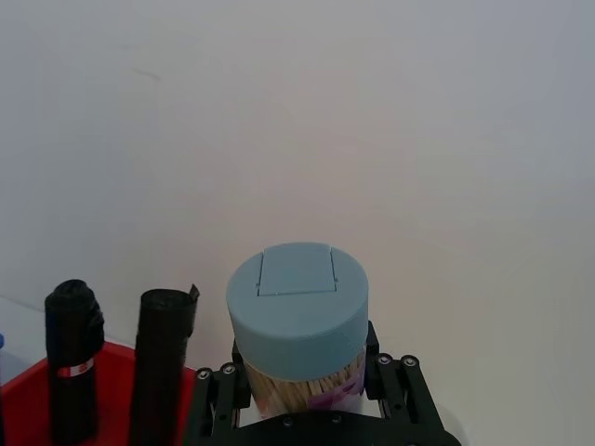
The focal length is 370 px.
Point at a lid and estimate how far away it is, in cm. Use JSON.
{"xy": [296, 296], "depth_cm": 11.2}
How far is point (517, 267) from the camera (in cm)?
35.4
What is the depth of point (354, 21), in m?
0.34
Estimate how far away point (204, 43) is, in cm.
37.7
